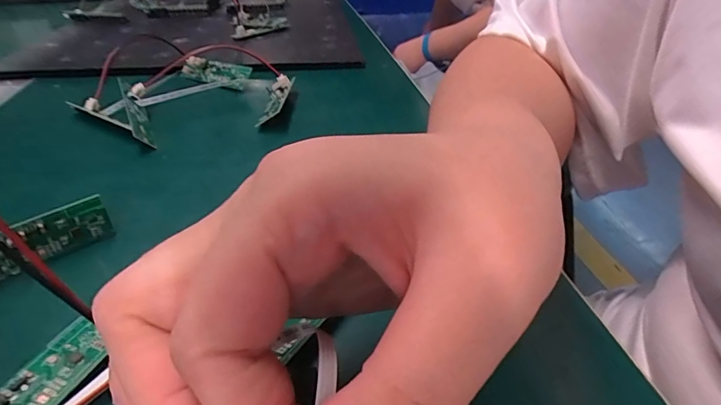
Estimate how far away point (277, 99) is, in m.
0.34
